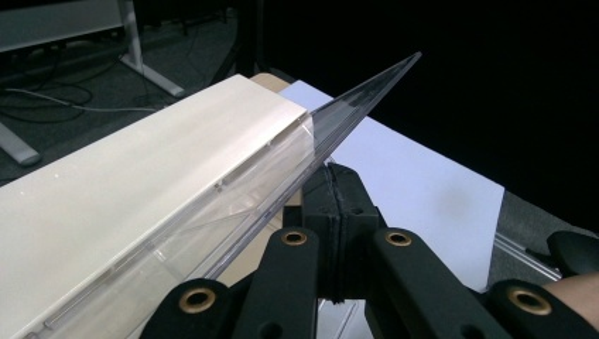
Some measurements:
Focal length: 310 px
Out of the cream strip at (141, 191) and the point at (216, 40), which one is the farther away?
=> point at (216, 40)
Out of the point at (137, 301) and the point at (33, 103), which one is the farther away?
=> point at (33, 103)
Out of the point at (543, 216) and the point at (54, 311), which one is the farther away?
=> point at (543, 216)
